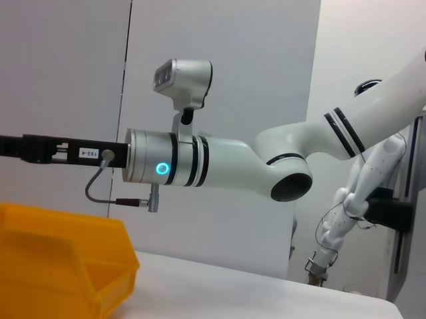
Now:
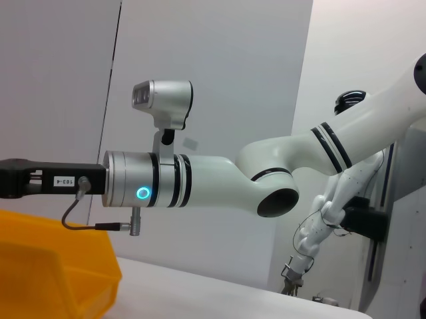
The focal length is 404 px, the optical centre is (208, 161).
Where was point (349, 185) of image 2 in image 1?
[371, 175]
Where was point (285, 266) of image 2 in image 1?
[309, 261]
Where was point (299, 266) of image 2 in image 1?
[322, 260]
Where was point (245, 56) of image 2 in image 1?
[256, 47]
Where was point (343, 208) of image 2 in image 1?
[366, 199]
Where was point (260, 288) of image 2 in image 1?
[279, 278]
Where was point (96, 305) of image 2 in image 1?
[114, 293]
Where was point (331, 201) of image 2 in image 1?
[354, 192]
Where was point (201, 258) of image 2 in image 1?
[219, 250]
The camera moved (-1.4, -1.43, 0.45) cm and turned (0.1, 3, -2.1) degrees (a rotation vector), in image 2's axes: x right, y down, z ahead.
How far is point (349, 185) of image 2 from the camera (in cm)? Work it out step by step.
Match in image 1: (371, 175)
Lens distortion: small
Without the rotation = (371, 175) rotated by (-0.1, -3, 2.1) degrees = (346, 181)
Disparity in y = 181 - 185 = -4 px, too small to triangulate
Depth by eye: about 189.0 cm
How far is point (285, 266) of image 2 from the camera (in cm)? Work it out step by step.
Match in image 1: (309, 261)
Lens distortion: small
Without the rotation = (309, 261) rotated by (-0.1, -3, 2.1) degrees = (283, 264)
Disparity in x = 283 - 285 = -2 px, too small to triangulate
Depth by eye: about 208.8 cm
